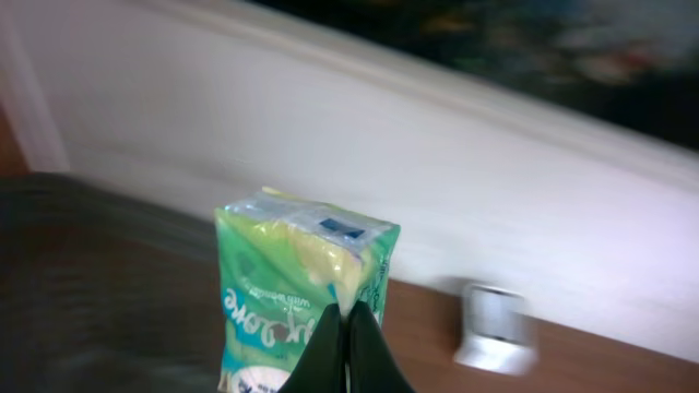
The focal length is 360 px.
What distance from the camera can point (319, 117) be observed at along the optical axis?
50.5cm

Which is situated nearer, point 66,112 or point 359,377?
point 359,377

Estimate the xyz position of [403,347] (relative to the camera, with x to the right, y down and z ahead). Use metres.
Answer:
(0.088, 0.250, 0.589)

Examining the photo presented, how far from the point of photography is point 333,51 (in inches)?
17.91

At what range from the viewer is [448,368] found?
58.5cm

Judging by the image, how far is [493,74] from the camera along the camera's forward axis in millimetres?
487

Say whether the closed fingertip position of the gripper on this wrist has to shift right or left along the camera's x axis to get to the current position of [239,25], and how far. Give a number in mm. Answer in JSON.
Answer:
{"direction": "left", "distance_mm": 141}

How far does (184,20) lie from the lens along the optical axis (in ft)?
1.47

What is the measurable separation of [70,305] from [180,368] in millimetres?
186

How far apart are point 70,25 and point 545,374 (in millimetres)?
922

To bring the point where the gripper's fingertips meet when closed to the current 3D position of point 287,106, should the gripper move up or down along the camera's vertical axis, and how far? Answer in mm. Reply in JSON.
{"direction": "up", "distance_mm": 163}

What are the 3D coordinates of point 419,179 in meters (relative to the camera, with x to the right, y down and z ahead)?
(0.106, -0.028, 0.545)

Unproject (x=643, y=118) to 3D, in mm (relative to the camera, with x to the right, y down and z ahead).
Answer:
(414, -112, 495)

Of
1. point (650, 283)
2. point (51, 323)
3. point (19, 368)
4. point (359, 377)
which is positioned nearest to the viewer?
point (359, 377)

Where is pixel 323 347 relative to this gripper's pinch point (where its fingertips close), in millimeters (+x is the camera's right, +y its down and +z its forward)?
(-4, -3, -24)

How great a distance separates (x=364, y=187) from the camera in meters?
0.57

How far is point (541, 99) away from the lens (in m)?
0.50

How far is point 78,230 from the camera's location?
581 millimetres

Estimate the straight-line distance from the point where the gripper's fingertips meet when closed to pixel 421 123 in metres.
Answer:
0.43

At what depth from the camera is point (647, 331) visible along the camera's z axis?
27.48 inches

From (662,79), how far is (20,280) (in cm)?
93.0

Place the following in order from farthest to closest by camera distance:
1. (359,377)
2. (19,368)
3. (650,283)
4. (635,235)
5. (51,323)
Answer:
(650,283) > (635,235) > (51,323) > (19,368) > (359,377)

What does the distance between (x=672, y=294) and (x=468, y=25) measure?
23.60 inches

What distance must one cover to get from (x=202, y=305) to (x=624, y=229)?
0.67 m

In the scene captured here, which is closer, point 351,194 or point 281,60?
point 281,60

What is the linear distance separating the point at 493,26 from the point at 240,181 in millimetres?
445
